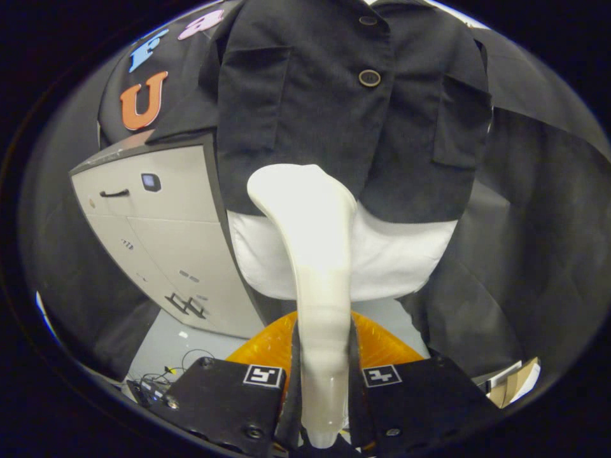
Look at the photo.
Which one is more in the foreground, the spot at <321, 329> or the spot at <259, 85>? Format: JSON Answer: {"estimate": "spot at <321, 329>"}
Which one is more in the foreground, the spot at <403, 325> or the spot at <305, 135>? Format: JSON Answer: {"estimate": "spot at <305, 135>"}
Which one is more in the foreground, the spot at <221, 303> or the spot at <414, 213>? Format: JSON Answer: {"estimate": "spot at <414, 213>"}
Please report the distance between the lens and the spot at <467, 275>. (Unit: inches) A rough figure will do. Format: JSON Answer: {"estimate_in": 27}
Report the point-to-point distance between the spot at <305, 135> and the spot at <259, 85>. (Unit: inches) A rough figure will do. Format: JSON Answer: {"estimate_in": 3}
